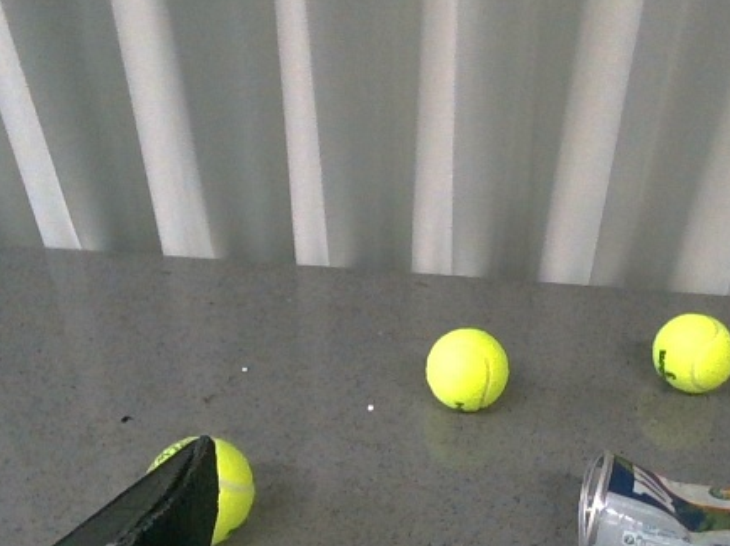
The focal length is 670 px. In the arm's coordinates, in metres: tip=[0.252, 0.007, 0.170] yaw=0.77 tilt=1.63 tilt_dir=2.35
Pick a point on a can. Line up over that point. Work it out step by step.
Can: at (678, 528)
Where the gripper would land: below the image
Offset right in the image ≈ 0.144 m
Offset up in the image ≈ 0.213 m
Image right, in the arm's axes = (cos(yaw), sin(yaw)) = (cos(0.77), sin(0.77)) = (0.718, 0.696)
Image up, in the arm's axes = (-sin(yaw), cos(yaw)) = (-0.696, 0.718)
Move = offset right * image right + offset up * image up = 0.144 * (0.718, 0.696) + 0.213 * (-0.696, 0.718) = (-0.045, 0.253) m
Target = tip + move = (0.252, 0.007) + (-0.045, 0.253) = (0.207, 0.260) m
Distance to move = sqrt((-0.045)^2 + 0.253^2) = 0.257 m
Already lined up (within 0.02 m)? 0.257 >= 0.02, so no
